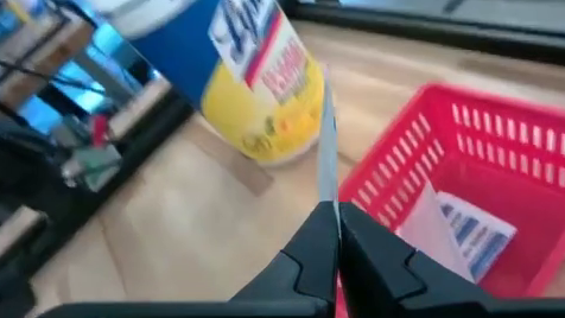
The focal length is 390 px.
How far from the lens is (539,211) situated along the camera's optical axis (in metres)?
0.21

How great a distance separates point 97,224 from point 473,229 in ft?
1.35

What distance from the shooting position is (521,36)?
274 millimetres

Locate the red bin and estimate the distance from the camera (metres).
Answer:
[488, 140], 0.227 metres

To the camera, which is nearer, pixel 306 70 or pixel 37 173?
pixel 306 70

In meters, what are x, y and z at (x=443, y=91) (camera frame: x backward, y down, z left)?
(-0.231, -0.041, -0.099)

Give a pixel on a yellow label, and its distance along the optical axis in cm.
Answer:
(236, 102), 29.4 cm

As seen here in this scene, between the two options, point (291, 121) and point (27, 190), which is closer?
point (291, 121)

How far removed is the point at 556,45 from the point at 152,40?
0.27 metres

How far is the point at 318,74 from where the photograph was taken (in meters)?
0.33

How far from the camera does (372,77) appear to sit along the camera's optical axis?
36.0 cm

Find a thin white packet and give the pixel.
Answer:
(325, 148)

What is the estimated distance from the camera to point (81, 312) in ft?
0.12

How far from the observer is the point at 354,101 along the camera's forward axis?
353 millimetres

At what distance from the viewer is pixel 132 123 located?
526 mm

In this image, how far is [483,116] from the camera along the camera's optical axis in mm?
219

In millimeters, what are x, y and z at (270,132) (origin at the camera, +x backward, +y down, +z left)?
(-316, -22, 10)

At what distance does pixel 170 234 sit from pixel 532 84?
333mm

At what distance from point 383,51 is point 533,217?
0.22 meters

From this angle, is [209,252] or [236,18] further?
[209,252]
